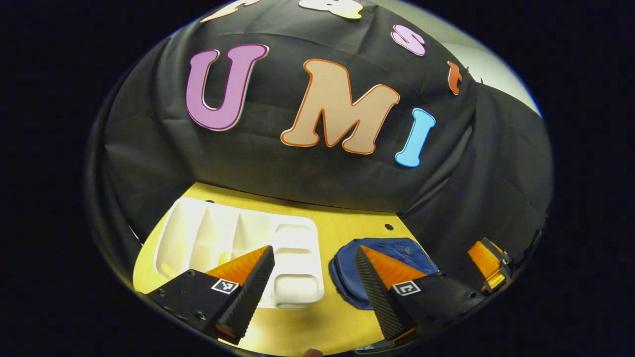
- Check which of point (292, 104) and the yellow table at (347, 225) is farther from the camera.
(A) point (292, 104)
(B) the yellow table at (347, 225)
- B
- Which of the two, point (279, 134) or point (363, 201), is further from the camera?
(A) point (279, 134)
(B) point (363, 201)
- B
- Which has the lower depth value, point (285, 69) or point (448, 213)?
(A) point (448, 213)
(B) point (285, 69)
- B
